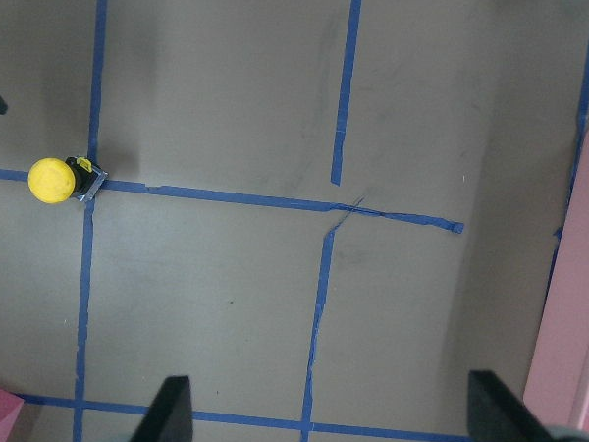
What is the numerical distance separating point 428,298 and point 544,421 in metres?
0.156

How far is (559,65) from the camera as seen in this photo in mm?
442

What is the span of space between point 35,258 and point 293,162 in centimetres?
27.9

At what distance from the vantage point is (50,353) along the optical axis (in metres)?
0.475

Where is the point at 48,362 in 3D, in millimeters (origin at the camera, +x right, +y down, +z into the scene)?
(-258, 149, 476)

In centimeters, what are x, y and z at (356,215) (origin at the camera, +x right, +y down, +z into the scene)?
(6.3, -0.5, 45.9)

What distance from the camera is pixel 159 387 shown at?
48.1 cm

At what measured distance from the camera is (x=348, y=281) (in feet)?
1.536

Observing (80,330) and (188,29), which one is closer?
(188,29)

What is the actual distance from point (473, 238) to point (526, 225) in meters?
0.055

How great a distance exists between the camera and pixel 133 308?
46.9cm

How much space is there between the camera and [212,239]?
1.512ft

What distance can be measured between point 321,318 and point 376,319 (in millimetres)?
57

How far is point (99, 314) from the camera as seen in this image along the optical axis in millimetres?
470

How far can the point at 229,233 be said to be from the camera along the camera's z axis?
0.460 meters

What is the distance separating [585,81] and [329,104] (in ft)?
0.824

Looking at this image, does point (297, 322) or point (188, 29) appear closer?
point (188, 29)

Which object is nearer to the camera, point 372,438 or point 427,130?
point 427,130

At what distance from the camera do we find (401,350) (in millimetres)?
479

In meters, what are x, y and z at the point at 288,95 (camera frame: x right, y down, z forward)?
(-0.006, -0.122, 0.443)

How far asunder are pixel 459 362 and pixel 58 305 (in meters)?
0.423
